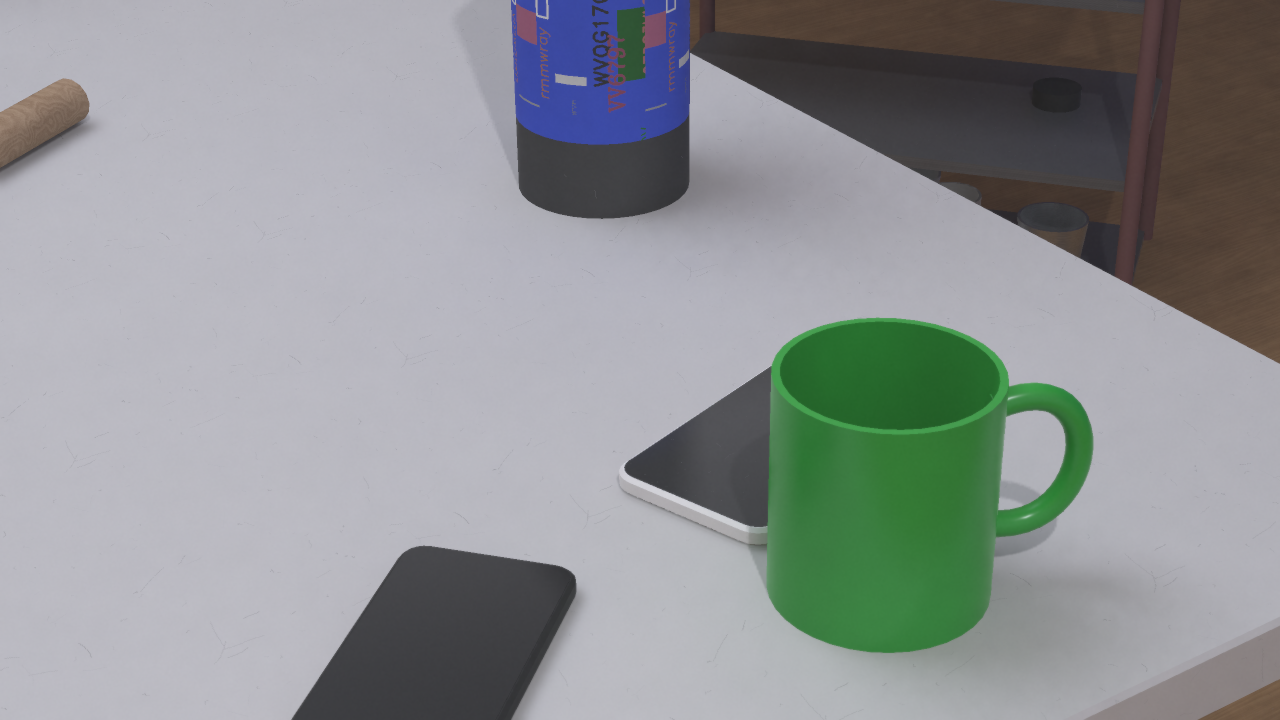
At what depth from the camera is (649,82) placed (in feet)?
3.351

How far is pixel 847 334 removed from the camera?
764mm

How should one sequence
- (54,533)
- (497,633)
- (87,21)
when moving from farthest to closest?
1. (87,21)
2. (54,533)
3. (497,633)

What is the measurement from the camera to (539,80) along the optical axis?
102.6 centimetres

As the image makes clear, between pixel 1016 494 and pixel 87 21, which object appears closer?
pixel 1016 494

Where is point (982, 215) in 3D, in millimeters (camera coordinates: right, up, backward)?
(170, 72, -1048)

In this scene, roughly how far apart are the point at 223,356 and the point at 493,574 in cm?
22.3

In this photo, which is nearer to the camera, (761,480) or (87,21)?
(761,480)

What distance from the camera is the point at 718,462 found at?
0.833 meters

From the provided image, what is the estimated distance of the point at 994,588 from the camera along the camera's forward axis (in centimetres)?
77.1

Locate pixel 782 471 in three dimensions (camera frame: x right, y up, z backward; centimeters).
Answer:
(4.9, -3.9, -73.0)

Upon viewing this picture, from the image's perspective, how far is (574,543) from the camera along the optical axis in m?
0.799

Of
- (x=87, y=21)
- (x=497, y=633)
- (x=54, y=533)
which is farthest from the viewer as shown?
(x=87, y=21)

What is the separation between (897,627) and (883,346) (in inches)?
4.09

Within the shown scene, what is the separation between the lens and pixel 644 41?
1.010 meters

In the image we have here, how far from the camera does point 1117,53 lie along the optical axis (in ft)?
10.466

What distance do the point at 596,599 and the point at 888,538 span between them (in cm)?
11.6

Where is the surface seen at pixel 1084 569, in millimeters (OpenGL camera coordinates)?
(164, -78, -781)

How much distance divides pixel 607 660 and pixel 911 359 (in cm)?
15.6

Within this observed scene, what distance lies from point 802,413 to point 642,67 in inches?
13.79

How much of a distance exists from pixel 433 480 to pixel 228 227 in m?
0.265

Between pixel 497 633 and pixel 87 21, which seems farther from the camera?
pixel 87 21

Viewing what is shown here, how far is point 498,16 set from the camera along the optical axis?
130.5 cm
